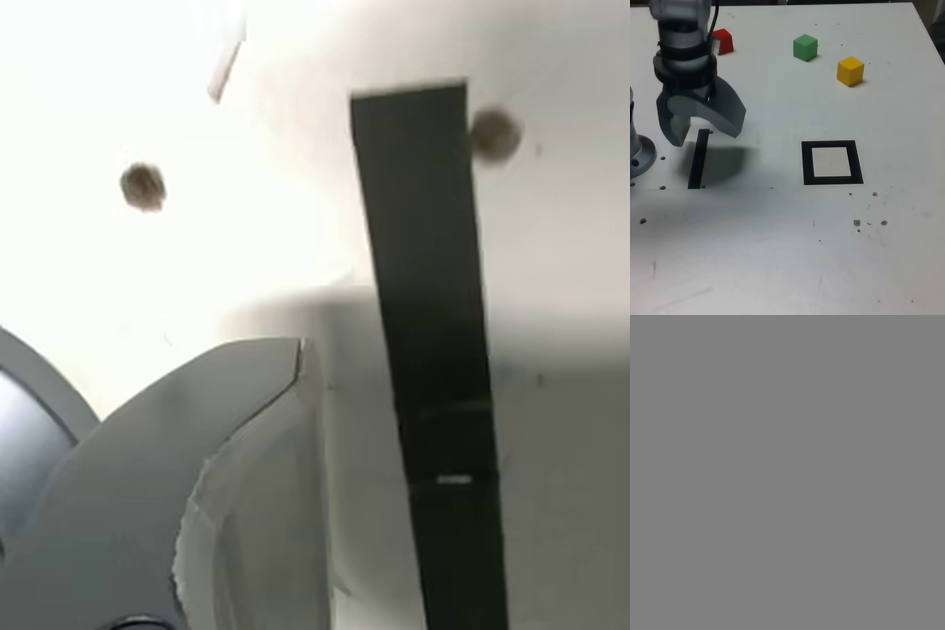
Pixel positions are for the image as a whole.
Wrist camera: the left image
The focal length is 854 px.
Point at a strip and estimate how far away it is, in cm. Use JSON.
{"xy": [439, 382], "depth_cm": 17.1}
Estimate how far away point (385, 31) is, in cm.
13.8
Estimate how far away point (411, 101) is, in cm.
14.3
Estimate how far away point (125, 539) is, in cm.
8.2
